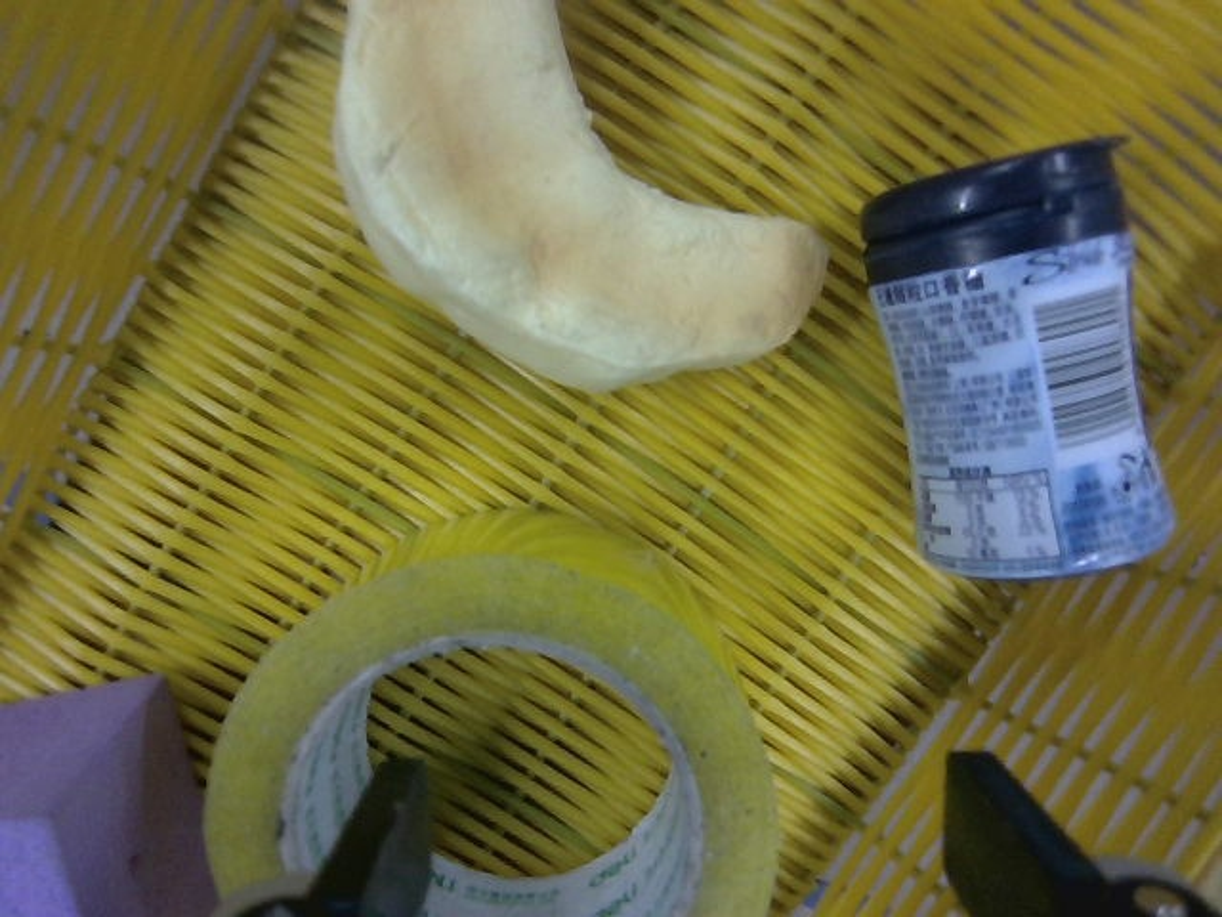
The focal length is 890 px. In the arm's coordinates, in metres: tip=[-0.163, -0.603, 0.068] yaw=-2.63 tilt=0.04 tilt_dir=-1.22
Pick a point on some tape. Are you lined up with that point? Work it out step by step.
Tape: pixel (558, 587)
Where the gripper would land: (677, 761)
Gap right in the image: about -0.022 m
Gap up in the image: about 0.034 m
Image right, in the arm's axes = (cos(yaw), sin(yaw)) = (cos(-2.63), sin(-2.63)) = (-0.872, -0.490)
Image up, in the arm's axes = (-sin(yaw), cos(yaw)) = (0.490, -0.872)
Move = gap right * image right + gap up * image up = -0.022 * (-0.872, -0.490) + 0.034 * (0.490, -0.872) = (0.036, -0.019) m
Target = tip + move = (-0.163, -0.603) + (0.036, -0.019) = (-0.127, -0.622) m
Distance to move = sqrt(0.036^2 + (-0.019)^2) = 0.041 m
Lined up (within 0.02 m)? 0.041 >= 0.02, so no
